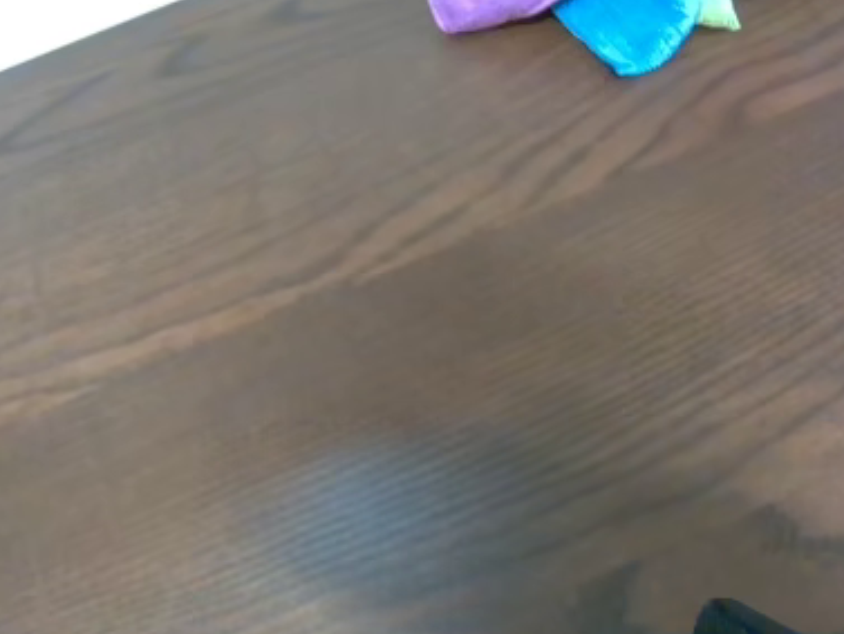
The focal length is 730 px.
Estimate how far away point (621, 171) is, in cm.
38.5
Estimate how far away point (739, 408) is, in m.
0.298
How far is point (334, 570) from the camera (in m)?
0.295
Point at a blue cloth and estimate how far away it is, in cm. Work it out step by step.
Location: (632, 21)
Opposite edges: (571, 31), (690, 31)
Apparent size = 690 - 571 = 119 px
True size ~ 6.7 cm
Depth = focal length * true size / apparent size = 730 * 6.7 / 119 = 41.1 cm
